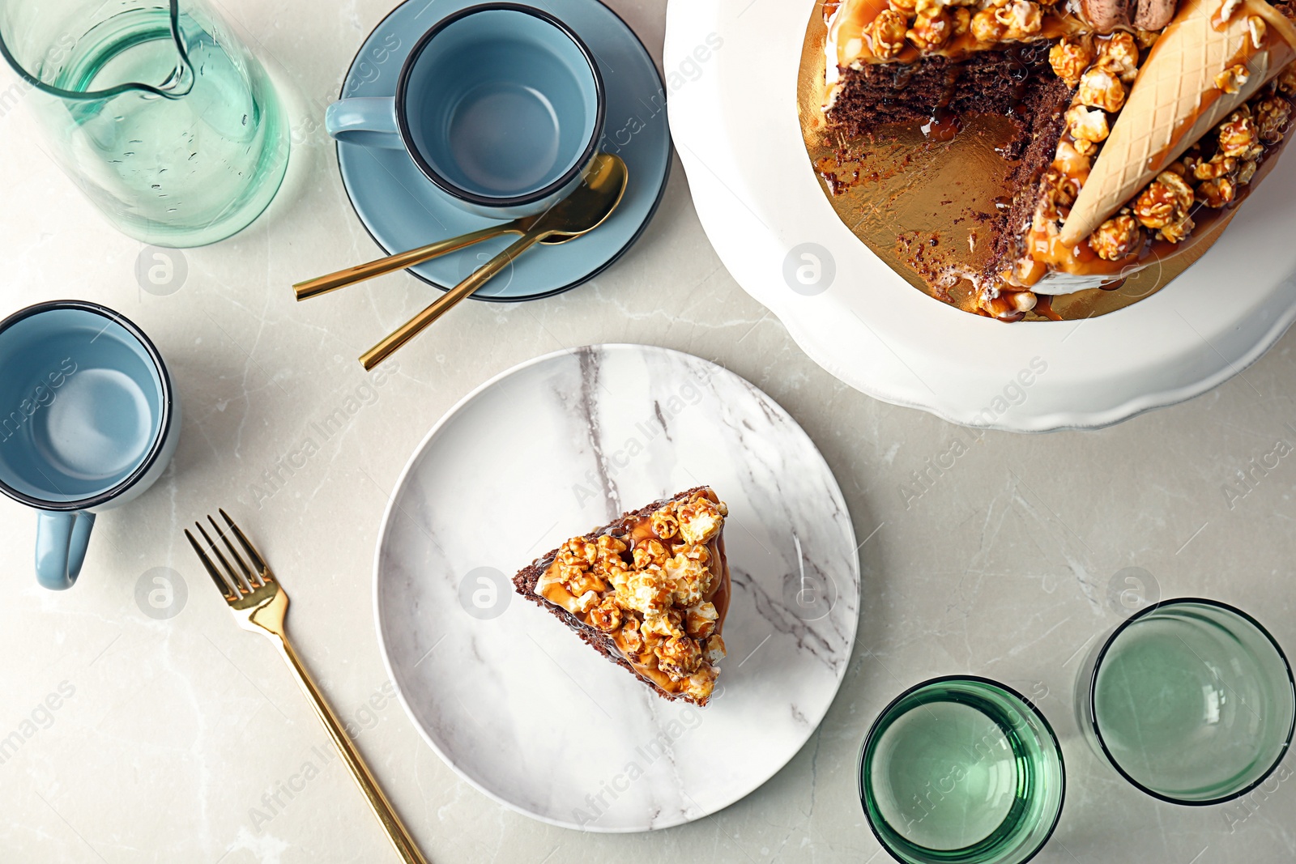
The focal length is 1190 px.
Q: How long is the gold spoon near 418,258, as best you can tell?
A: It measures roughly 135 mm.
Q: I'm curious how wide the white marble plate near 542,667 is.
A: Around 233 mm across.
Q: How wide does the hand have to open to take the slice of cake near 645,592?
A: roughly 80 mm
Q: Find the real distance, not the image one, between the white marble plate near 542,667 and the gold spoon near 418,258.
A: My estimate is 203 mm.
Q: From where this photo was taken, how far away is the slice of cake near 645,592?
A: I'd say 500 mm.
